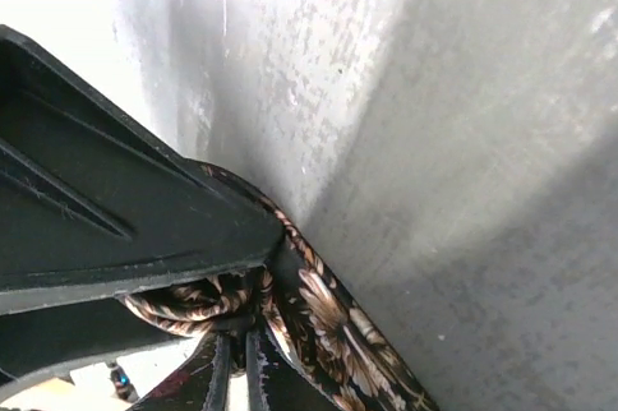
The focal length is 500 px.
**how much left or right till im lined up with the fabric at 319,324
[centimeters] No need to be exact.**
Right: 2 centimeters.

